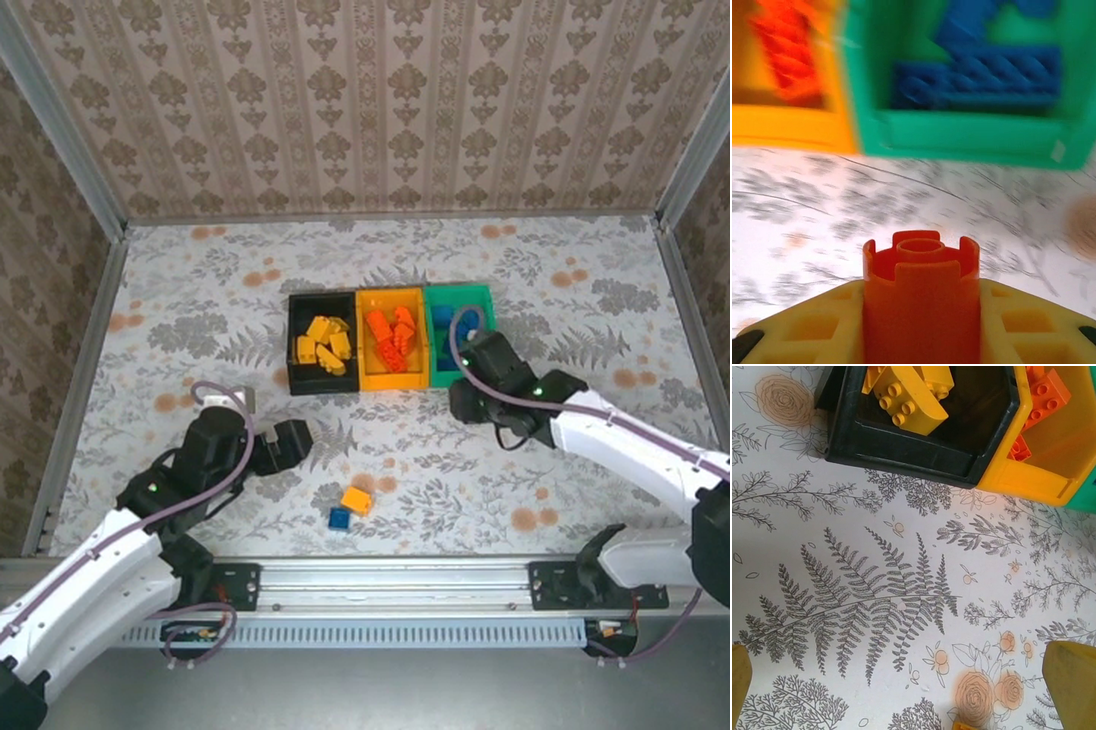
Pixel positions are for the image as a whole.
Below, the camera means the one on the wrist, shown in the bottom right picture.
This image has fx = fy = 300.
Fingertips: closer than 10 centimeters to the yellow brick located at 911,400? No.
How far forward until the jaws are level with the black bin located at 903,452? 12.6 centimeters.
